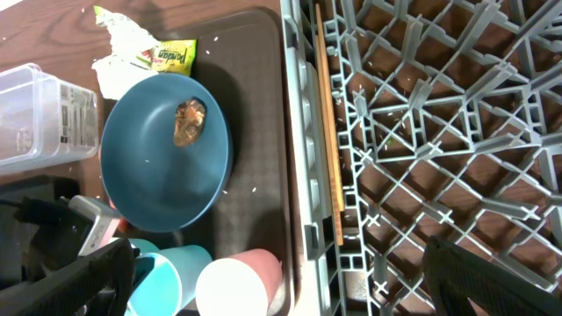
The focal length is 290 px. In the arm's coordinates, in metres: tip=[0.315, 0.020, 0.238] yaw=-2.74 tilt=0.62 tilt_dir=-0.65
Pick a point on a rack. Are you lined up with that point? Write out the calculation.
Rack: pixel (421, 132)
Going straight down, the gripper lands at: (349, 208)
Offset right in the image ≈ 0.074 m
Offset up in the image ≈ 0.080 m
Image right, in the arm's axes = (cos(yaw), sin(yaw)) = (cos(-2.74), sin(-2.74)) = (-0.920, -0.391)
Image up, in the arm's axes = (-sin(yaw), cos(yaw)) = (0.391, -0.920)
Move = offset right × image right + offset up × image up = 0.074 × (-0.920, -0.391) + 0.080 × (0.391, -0.920) = (-0.037, -0.103) m
Goal = tip + move = (0.315, 0.020) + (-0.037, -0.103) = (0.278, -0.083) m
Distance to move = √((-0.037)² + (-0.103)²) = 0.109 m
Lined up (within 0.02 m)? 0.109 ≥ 0.02, so no
